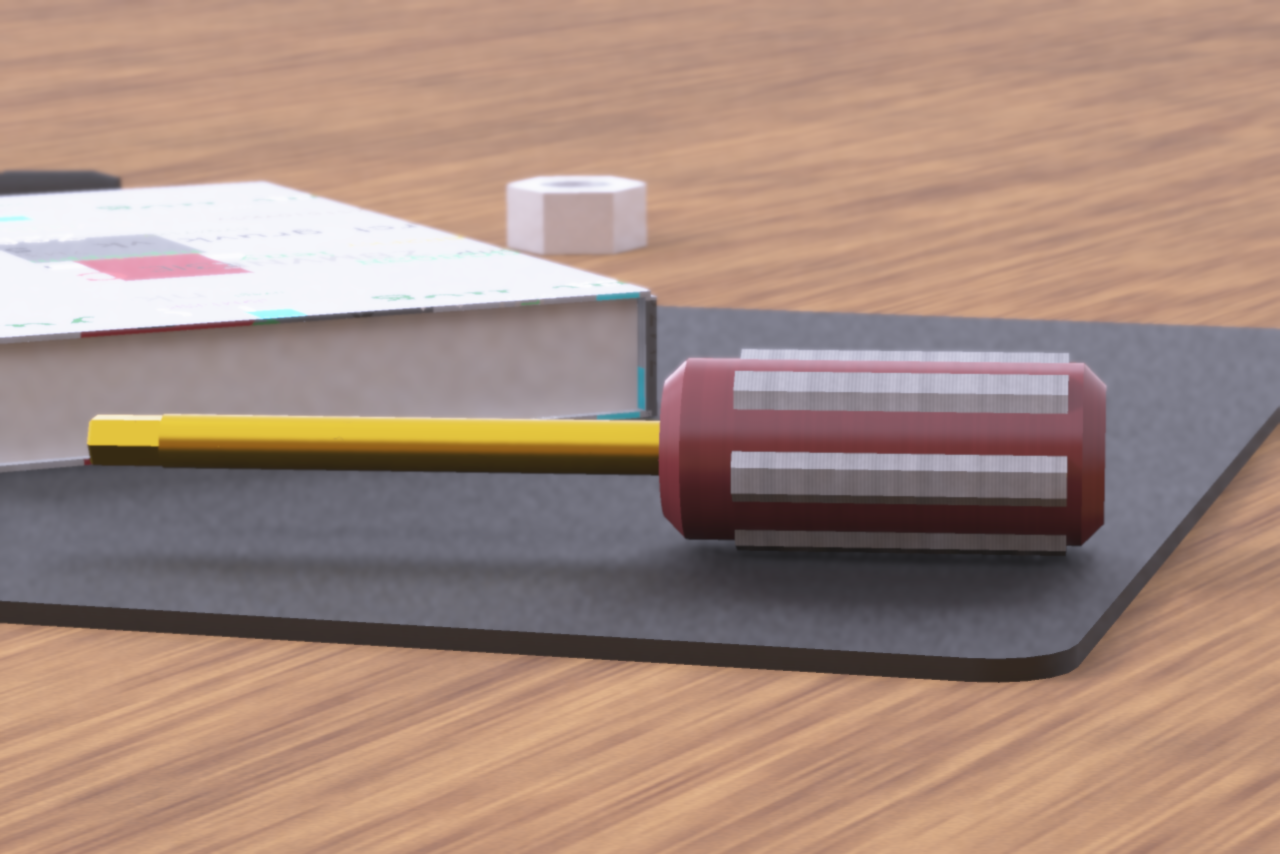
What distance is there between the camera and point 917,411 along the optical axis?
0.560m

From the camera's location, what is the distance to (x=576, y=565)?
1.849ft

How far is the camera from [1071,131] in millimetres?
1144

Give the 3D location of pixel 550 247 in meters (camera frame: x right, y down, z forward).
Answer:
(-0.019, -0.038, 0.896)

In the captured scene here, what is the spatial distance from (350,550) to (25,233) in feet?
0.643

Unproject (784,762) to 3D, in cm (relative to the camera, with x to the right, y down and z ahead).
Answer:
(1.6, 3.7, 47.1)

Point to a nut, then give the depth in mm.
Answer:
[576,216], 895 mm

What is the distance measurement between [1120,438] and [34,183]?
0.378 meters

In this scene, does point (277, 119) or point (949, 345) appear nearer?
point (949, 345)

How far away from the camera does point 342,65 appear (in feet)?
4.453

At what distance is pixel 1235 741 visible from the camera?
480 millimetres

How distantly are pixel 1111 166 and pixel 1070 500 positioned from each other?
1.675ft

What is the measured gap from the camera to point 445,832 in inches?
17.44

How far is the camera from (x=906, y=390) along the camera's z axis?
56.1cm

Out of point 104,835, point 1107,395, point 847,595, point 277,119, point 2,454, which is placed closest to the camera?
point 104,835

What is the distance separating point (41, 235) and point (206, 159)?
0.339 meters

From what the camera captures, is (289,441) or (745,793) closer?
(745,793)

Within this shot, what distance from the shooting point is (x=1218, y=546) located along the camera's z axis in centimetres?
58.9
